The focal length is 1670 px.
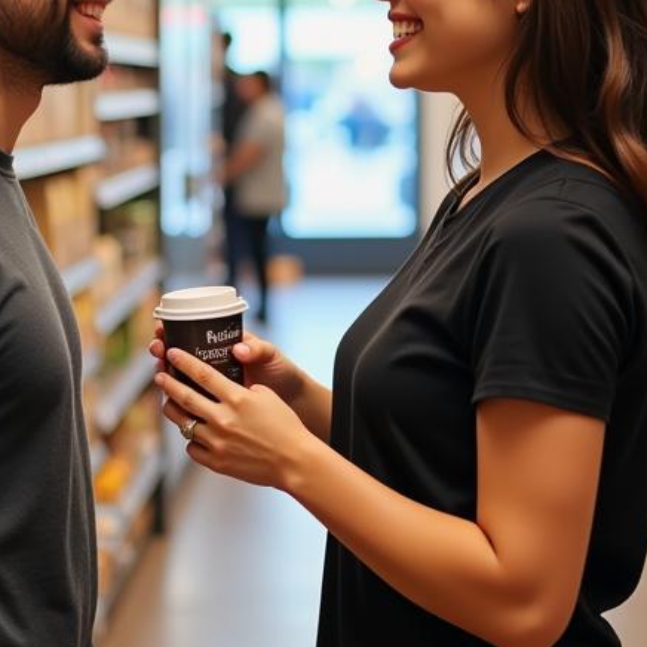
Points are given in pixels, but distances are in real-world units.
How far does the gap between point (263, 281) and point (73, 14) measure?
10667 millimetres

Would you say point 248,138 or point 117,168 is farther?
point 248,138

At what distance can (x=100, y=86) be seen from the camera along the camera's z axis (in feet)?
20.3

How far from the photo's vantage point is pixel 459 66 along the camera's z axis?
1843 mm

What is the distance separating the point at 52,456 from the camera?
1.80m

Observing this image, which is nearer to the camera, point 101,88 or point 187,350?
point 187,350

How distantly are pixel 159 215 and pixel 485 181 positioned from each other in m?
6.06

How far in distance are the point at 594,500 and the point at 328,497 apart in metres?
0.27

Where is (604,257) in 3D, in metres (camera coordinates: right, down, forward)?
(0.28, -0.07, 1.65)

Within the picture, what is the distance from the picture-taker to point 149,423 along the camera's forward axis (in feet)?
24.4

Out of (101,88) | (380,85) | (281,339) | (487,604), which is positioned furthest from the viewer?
(380,85)

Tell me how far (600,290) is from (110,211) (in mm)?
5684

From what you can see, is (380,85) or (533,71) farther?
(380,85)

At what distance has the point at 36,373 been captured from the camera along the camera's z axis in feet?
5.75

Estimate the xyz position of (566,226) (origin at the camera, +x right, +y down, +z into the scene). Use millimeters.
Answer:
(238, -96, 1649)

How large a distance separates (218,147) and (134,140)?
5.15m

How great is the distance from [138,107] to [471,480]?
5561 mm

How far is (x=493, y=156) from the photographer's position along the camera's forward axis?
73.9 inches

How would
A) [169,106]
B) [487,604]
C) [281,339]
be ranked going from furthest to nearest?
[281,339]
[169,106]
[487,604]

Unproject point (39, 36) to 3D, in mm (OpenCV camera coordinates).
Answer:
(-321, -323, 1865)

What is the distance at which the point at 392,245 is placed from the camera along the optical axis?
54.5 feet

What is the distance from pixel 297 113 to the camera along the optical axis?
656 inches

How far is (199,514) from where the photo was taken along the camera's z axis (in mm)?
7685
